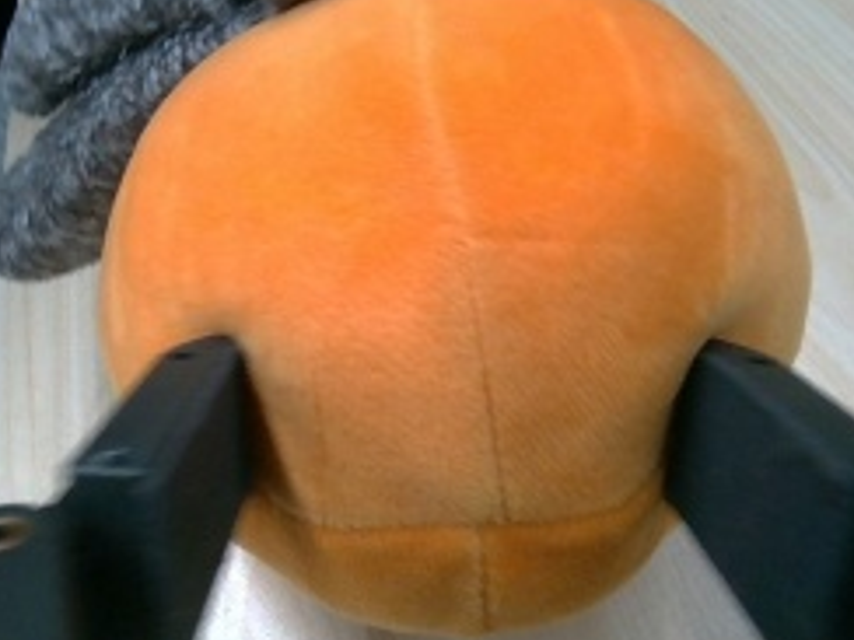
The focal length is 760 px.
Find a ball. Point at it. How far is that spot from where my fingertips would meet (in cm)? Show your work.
Where the fingertips would meet: at (445, 373), depth ≈ 11.2 cm
Ball: at (449, 225), depth ≈ 7.9 cm
Ahead = object depth - fingertip depth = 7.9 - 11.2 = -3.3 cm
Right of the fingertips ≈ -0.2 cm
Down from the fingertips ≈ -1.7 cm
Total distance = √(ahead² + right² + down²) = √((-3.3)² + (-0.2)² + (-1.7)²) = 3.7 cm
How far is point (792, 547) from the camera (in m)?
0.072
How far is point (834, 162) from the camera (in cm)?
24.3
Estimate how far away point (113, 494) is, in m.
0.065
